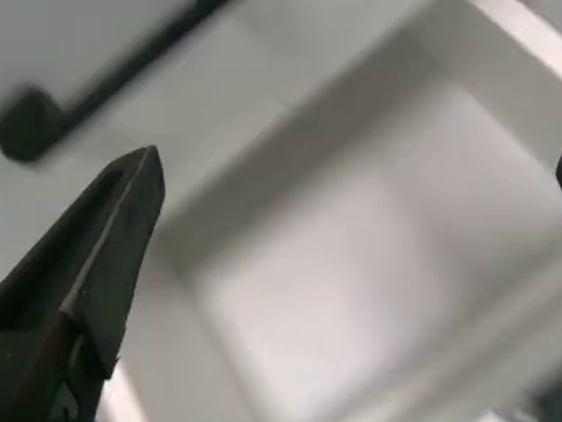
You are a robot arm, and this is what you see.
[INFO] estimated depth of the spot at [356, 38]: 24.9 cm
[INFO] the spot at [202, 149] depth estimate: 25.1 cm
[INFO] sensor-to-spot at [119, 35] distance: 18.0 cm
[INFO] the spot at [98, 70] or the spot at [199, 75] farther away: the spot at [199, 75]
